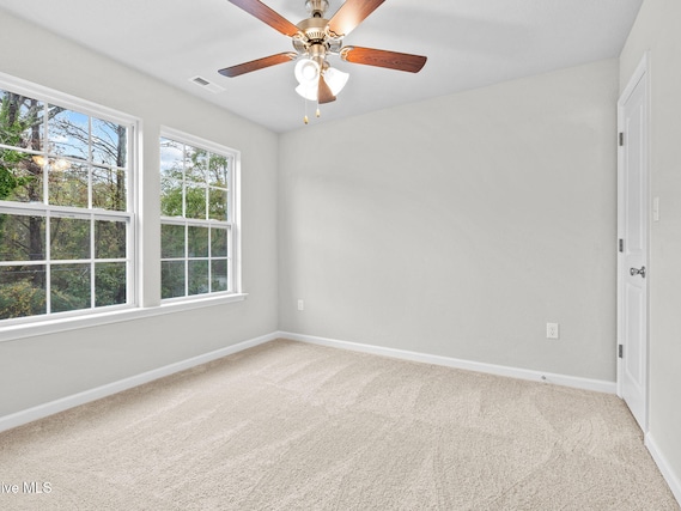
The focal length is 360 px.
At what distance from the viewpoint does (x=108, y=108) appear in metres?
2.65

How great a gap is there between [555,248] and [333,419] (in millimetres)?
2217

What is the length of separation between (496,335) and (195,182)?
3161mm

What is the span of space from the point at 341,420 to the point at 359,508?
31.3 inches

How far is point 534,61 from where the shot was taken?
9.24ft

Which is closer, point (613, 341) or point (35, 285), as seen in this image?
point (35, 285)

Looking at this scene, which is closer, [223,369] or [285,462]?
[285,462]

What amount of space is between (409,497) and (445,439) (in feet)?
1.91

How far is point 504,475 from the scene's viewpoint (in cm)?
179

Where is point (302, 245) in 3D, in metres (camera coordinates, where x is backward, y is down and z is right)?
(-4.28, -0.11, -0.47)

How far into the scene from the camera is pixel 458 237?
3367mm

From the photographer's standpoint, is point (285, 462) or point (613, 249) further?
point (613, 249)

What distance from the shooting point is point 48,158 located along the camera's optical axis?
238 cm

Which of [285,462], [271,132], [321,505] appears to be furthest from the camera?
[271,132]

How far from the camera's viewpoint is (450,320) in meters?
3.42

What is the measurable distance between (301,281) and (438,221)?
176 centimetres

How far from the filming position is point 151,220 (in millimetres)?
2979

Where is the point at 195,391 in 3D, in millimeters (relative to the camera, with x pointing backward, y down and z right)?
(-2732, 1060, -1129)

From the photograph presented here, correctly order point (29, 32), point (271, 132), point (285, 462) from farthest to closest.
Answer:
point (271, 132)
point (29, 32)
point (285, 462)

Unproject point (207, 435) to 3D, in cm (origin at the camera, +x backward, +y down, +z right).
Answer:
(-212, 108, -80)

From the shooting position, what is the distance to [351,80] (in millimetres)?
3081

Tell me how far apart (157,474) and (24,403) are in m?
1.20

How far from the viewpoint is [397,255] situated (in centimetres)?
367
